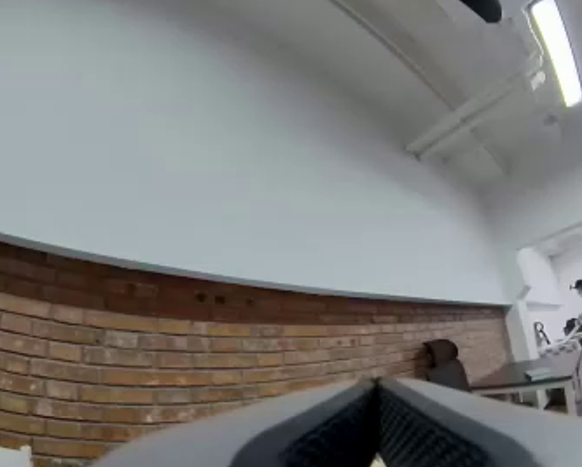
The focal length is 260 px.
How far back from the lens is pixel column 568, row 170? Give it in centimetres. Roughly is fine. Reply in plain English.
Measured from the camera, pixel column 568, row 170 is 194 centimetres away.
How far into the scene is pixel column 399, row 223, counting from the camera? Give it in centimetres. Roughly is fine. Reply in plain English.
Seen from the camera, pixel column 399, row 223 lies at a depth of 161 centimetres.
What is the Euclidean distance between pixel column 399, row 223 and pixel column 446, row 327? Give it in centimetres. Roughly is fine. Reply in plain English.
Pixel column 446, row 327 lies at a distance from pixel column 399, row 223 of about 90 centimetres.
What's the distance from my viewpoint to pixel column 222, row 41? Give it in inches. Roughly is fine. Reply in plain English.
Pixel column 222, row 41 lies at roughly 56 inches from the camera.
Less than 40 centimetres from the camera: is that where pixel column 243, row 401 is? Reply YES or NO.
NO.
